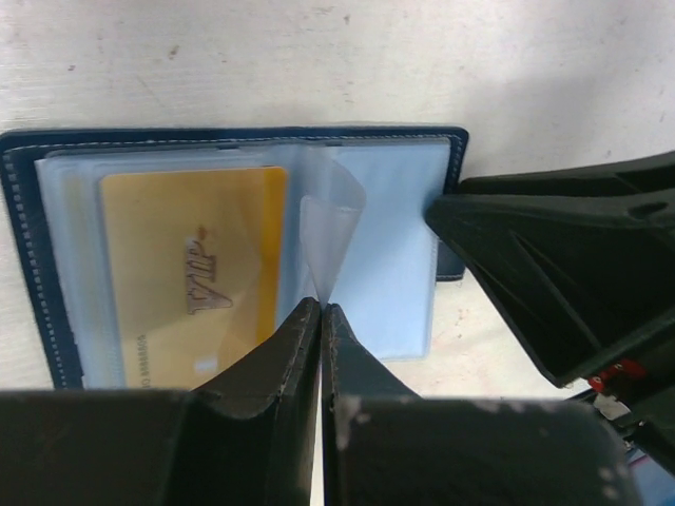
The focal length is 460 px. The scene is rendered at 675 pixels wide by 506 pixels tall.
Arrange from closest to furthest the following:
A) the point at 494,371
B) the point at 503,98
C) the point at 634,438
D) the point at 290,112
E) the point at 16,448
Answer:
the point at 16,448 < the point at 290,112 < the point at 503,98 < the point at 494,371 < the point at 634,438

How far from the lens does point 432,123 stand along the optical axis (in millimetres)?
178

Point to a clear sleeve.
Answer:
[330, 226]

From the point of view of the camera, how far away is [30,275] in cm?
13.9

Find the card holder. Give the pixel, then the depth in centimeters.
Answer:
(37, 244), 13.5 centimeters

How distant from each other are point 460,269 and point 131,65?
0.165 meters

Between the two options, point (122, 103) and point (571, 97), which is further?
point (571, 97)

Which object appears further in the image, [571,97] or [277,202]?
[571,97]

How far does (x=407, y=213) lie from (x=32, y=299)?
0.445 ft

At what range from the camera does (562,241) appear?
0.481ft

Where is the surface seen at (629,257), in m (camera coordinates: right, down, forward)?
(0.086, 0.001, 0.134)

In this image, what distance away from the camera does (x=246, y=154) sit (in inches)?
5.94

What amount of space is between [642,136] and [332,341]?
22.8 centimetres

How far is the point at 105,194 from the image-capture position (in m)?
0.137

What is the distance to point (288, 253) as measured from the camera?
172 mm

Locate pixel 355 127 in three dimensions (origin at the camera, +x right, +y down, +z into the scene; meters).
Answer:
(0.007, -0.045, 0.164)

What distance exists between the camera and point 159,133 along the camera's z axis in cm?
13.7

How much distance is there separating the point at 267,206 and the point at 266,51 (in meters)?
0.050

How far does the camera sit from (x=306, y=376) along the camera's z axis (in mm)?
100
